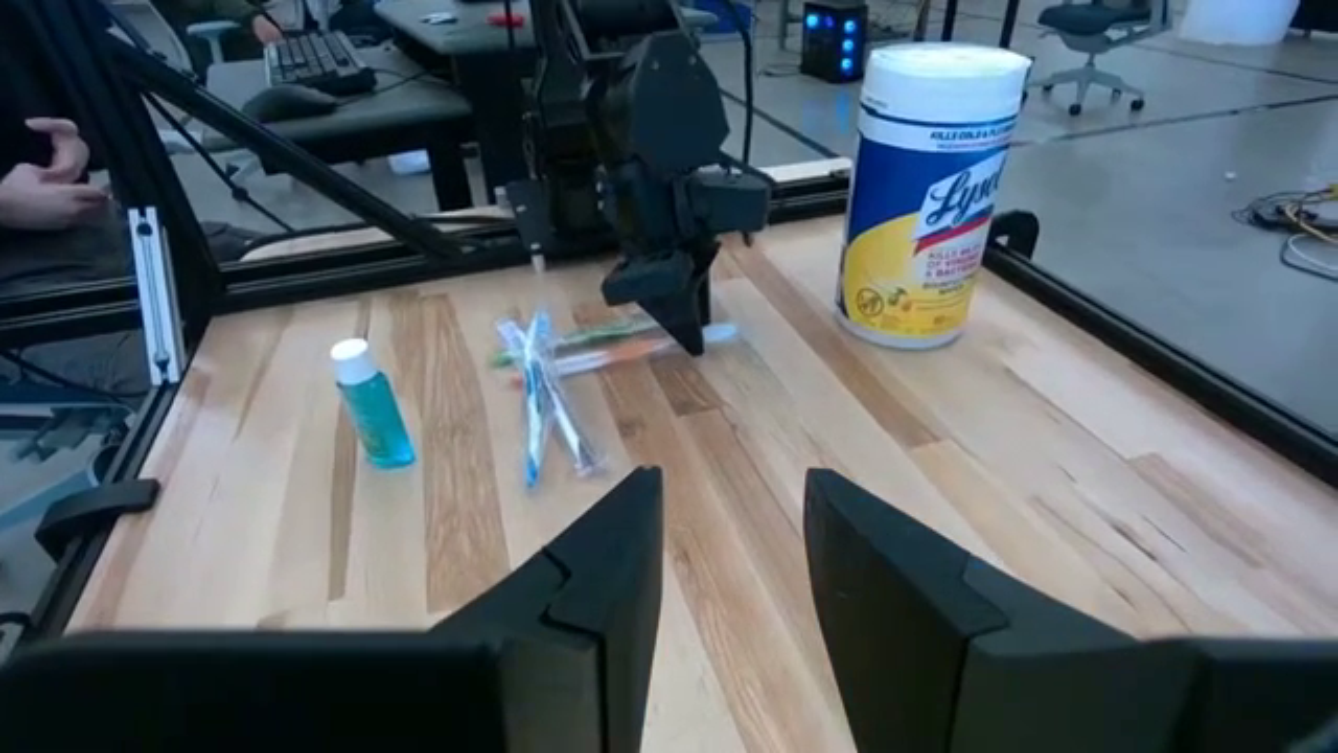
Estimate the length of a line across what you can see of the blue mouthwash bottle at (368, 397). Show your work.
True size ≈ 9.3 cm
Edges: (346, 339), (396, 468)
Apparent size = √((396 − 346)² + (468 − 339)²) = 138 px
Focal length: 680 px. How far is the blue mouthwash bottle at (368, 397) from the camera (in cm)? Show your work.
Depth = focal length × true size ÷ apparent size = 680 × 9.3 ÷ 138 = 45.8 cm
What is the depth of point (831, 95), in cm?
477.9
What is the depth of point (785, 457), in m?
0.45
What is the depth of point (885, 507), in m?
0.09
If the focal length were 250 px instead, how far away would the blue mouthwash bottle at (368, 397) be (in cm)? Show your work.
Depth = focal length × true size ÷ apparent size = 250 × 9.3 ÷ 138 = 16.8 cm
